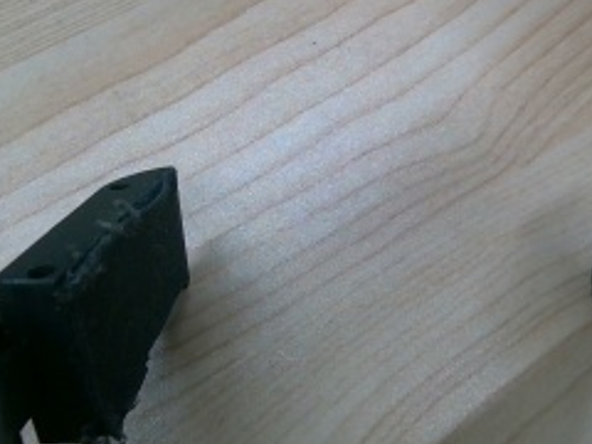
[request] Judging by depth only, is the spot at (240, 331) nearer to the viewer than the spot at (418, 3)? Answer in JSON.
[reply] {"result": true}
[request] Judging by depth only, is the spot at (149, 272) nearer to the viewer than the spot at (467, 33)? Answer in JSON.
[reply] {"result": true}
[request] Judging by depth only, is the spot at (381, 228) nearer to the viewer than the spot at (48, 279)? Answer in JSON.
[reply] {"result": false}
